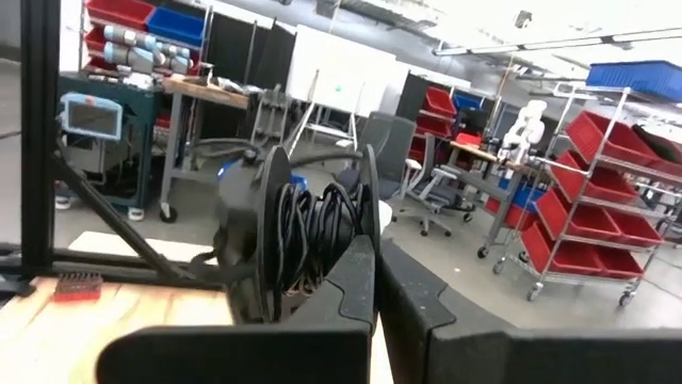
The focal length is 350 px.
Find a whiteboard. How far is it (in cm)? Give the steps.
Pixel: (354, 65)
Edges: (327, 106), (347, 40)
Apparent size = √((347 − 327)² + (106 − 40)²) = 69 px
Actual size ≈ 91.0 cm
Distance = focal length × actual size ÷ apparent size = 350 × 91.0 ÷ 69 = 461.6 cm
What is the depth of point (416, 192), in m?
3.67
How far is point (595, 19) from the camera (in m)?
4.09
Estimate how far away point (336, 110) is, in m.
5.02
